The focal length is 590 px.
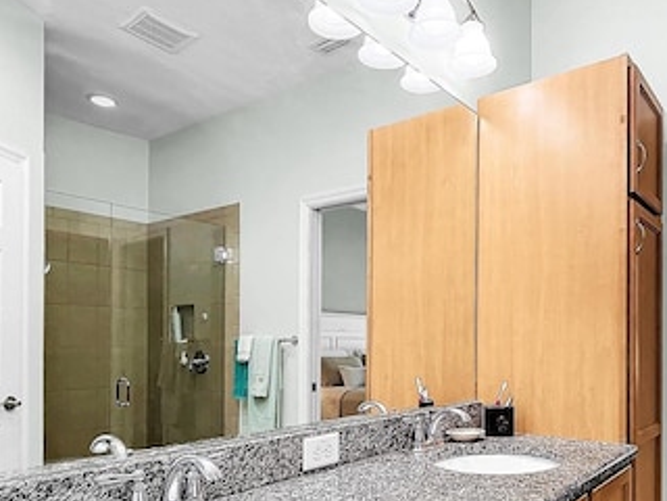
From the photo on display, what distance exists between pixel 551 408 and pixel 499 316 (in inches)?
14.6

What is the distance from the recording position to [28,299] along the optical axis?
3.20ft

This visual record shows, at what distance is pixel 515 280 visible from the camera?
202 centimetres

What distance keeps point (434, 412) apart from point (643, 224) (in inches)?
37.3

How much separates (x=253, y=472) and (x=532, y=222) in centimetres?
129

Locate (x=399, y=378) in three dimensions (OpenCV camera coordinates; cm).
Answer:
(21, 41, 181)

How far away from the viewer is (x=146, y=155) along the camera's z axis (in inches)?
46.8

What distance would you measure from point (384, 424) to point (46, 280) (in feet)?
3.23

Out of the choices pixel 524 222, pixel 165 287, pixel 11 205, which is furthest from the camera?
pixel 524 222

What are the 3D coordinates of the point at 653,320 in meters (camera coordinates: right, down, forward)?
(1.16, 0.25, 1.98)

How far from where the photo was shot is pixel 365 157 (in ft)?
5.83

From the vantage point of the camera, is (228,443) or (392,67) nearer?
(228,443)

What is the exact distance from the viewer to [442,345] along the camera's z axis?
2006 millimetres

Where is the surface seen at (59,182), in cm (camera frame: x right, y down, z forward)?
(-44, -10, 106)

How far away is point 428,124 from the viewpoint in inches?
80.3

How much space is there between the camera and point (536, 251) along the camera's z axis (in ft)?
6.50

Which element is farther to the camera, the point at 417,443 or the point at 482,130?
the point at 482,130

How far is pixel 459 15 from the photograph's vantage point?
220 centimetres

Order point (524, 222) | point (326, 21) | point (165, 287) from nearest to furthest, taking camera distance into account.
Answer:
point (165, 287)
point (326, 21)
point (524, 222)

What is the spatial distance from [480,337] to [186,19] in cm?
136

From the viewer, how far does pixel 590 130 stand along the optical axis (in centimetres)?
191

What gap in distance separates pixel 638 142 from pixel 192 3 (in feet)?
4.64

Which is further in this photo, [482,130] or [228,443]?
[482,130]
